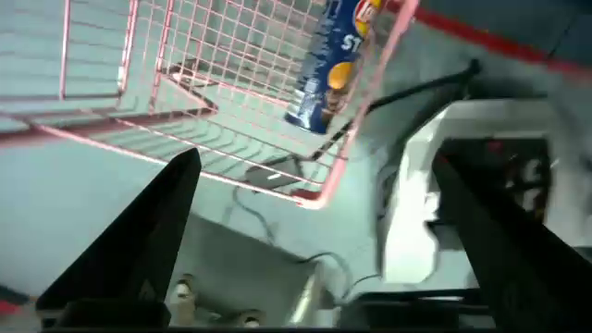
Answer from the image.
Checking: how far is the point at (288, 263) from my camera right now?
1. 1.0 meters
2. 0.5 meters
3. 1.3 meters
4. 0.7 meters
3.
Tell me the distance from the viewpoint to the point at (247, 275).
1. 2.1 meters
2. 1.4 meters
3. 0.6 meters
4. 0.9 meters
2.
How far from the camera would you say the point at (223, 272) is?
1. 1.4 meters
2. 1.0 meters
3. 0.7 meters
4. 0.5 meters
1.
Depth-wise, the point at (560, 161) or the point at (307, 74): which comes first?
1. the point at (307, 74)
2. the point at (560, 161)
1.
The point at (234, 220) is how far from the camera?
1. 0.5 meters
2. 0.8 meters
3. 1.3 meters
3.
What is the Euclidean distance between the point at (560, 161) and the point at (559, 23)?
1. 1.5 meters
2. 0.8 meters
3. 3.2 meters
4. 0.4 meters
4.
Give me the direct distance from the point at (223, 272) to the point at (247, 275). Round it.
0.1 meters
